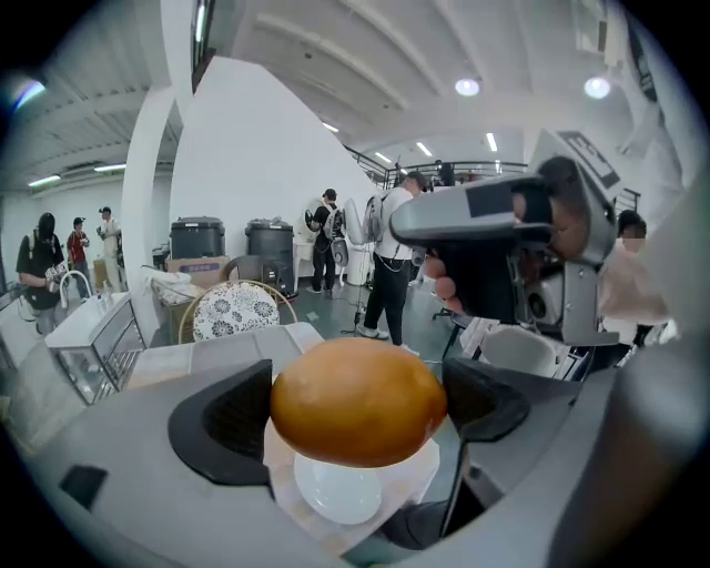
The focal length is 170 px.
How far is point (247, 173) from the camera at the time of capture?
5.991 feet

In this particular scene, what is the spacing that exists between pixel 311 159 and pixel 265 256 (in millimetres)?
1882

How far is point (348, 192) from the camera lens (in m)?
3.090

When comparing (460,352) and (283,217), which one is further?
(283,217)

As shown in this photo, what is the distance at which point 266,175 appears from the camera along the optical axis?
2010 millimetres

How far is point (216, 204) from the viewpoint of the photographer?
1.698m

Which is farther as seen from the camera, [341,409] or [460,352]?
[460,352]

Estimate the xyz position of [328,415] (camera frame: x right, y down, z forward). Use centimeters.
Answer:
(-1.5, 7.1, 7.5)

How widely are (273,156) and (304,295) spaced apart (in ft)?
7.026

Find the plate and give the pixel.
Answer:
(344,495)

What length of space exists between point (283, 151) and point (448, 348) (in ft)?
11.367

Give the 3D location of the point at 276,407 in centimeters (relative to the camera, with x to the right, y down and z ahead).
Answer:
(-5.0, 7.8, 8.3)

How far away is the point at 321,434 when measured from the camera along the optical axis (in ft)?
0.240

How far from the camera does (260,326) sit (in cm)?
69.6

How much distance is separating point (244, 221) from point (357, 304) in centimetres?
203.3

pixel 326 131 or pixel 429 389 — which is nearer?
pixel 429 389

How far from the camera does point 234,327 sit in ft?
2.026

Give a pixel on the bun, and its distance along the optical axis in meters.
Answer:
(358, 403), 0.078 meters

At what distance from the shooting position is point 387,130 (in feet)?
17.055
